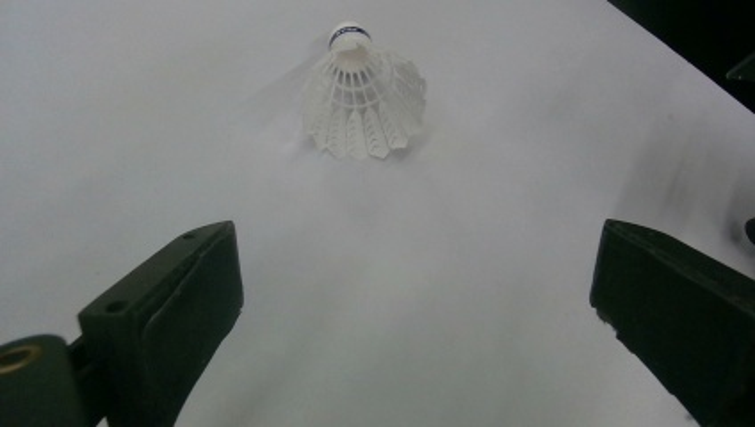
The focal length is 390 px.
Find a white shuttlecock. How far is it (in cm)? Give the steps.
Location: (365, 84)
Edges: (312, 71), (418, 131)
Apparent size = sqrt((418 - 312)^2 + (131 - 71)^2) = 122 px
True size ≈ 7.1 cm
Distance from the camera = focal length * true size / apparent size = 390 * 7.1 / 122 = 22.7 cm
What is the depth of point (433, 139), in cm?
22.9
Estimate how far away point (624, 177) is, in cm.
26.1
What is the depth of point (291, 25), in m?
0.23
